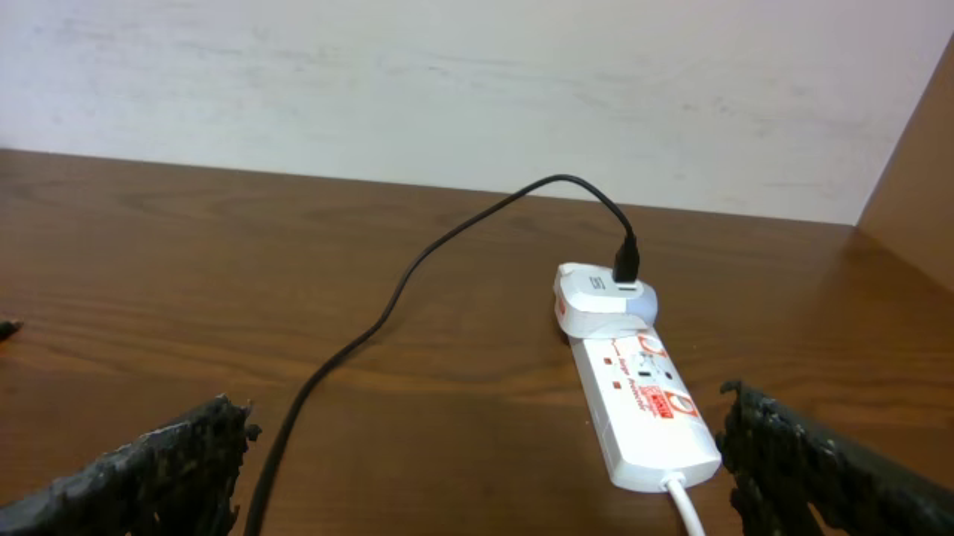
Left of the end effector or right of it, where's the black plug at (x=628, y=255)?
Answer: Right
Forward distance along the approach axis, fingertips to the black plug at (x=628, y=255), in centimetres?
Answer: 25 centimeters
